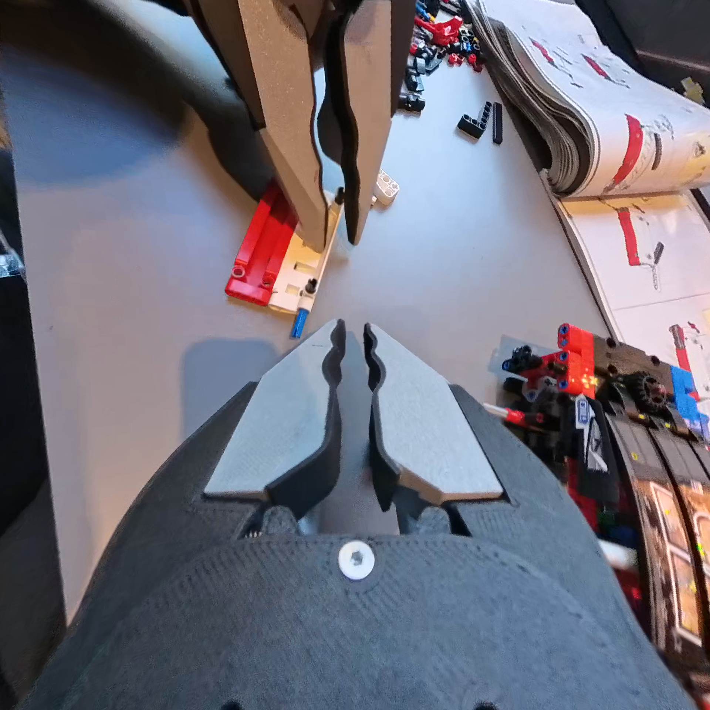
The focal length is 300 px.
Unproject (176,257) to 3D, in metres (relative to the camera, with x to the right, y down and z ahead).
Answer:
(-0.098, -0.054, 0.164)

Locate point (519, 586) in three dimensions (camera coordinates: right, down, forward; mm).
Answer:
(26, 36, 47)

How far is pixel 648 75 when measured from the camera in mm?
378

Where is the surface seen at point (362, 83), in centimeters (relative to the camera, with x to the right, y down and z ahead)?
(0.4, -12.5, 13.8)

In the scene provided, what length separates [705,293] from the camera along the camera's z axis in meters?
0.278

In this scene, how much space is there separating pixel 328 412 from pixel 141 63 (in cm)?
26.3

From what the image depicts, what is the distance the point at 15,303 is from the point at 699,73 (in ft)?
2.369

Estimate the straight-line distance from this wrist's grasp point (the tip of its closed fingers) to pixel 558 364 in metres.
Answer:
0.106

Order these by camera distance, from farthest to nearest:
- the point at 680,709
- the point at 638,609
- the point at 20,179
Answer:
the point at 20,179
the point at 638,609
the point at 680,709

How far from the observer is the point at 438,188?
0.757 feet

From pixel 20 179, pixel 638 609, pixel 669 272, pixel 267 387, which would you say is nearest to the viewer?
pixel 267 387

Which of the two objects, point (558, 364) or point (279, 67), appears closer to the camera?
point (279, 67)

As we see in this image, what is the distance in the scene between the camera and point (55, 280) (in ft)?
0.476

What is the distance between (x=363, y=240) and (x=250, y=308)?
0.088 m

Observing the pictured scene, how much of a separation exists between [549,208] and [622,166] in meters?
0.054

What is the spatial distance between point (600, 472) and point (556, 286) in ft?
0.525

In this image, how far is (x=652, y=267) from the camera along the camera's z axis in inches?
10.46

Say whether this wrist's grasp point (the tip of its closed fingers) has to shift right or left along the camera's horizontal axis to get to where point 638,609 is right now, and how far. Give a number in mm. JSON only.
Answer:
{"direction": "right", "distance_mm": 114}

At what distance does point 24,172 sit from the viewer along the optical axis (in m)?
0.155

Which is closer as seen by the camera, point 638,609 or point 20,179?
point 638,609

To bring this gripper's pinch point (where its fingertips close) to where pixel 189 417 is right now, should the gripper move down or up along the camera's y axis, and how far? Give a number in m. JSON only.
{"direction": "down", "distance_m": 0.044}

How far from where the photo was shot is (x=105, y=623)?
4.6cm

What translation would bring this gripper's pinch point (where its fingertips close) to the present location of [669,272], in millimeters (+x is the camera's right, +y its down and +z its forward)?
(286, -61, 118)

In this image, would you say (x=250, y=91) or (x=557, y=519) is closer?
(x=557, y=519)

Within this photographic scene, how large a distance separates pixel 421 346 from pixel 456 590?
15.1cm

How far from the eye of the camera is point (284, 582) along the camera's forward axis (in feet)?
0.154

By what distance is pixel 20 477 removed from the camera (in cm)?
15.7
